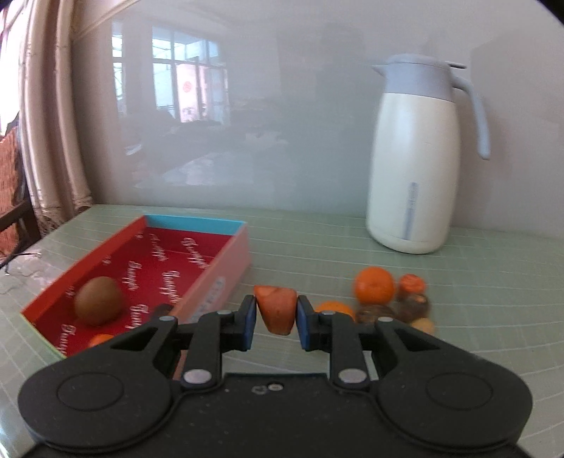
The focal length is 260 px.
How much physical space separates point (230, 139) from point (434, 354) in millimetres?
479

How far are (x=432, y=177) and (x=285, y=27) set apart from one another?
13.33 inches

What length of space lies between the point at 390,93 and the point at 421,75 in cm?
4.9

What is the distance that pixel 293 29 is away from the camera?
0.336 m

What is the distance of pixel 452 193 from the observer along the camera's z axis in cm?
28.8

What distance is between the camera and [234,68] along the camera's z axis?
1.303 feet

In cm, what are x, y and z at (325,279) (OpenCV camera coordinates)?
(5.7, 4.4, 29.7)

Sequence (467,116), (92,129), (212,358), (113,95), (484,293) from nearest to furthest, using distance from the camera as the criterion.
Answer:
1. (212,358)
2. (484,293)
3. (467,116)
4. (113,95)
5. (92,129)

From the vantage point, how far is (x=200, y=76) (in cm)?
42.0

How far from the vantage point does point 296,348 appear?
8.47 inches

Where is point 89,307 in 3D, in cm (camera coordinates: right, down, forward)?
(-18.8, 6.8, 21.2)

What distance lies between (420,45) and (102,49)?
71.6 centimetres

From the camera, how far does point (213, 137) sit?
0.472m

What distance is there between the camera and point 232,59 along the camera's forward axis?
1.277 ft

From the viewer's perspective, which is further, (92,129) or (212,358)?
(92,129)

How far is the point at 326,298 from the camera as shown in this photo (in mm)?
270

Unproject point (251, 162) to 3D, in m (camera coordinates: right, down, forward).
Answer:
(-0.045, -0.144, 0.474)

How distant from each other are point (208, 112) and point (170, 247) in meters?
0.271

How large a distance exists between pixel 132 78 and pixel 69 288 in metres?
0.494

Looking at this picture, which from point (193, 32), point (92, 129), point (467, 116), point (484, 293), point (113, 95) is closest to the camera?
point (484, 293)

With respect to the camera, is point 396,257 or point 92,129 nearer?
point 396,257

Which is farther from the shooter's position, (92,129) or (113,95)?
(92,129)

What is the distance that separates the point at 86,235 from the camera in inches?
16.96
